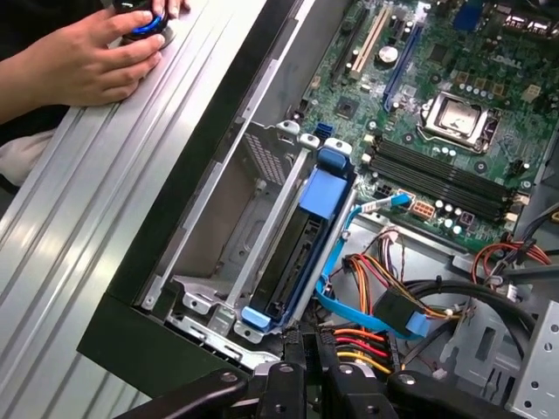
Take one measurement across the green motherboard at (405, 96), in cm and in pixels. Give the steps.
Actual size ~ 24.6 cm
Edge pixels: (320, 64), (546, 151)
Apparent size = sqrt((546 - 320)**2 + (151 - 64)**2) = 242 px
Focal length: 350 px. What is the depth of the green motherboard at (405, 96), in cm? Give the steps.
Depth = focal length * actual size / apparent size = 350 * 24.6 / 242 = 35.6 cm
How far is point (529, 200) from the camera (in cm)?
33.4
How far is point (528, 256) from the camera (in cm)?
28.3
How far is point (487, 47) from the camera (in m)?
0.362
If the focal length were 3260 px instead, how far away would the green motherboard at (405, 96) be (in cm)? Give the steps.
Depth = focal length * actual size / apparent size = 3260 * 24.6 / 242 = 331.4 cm
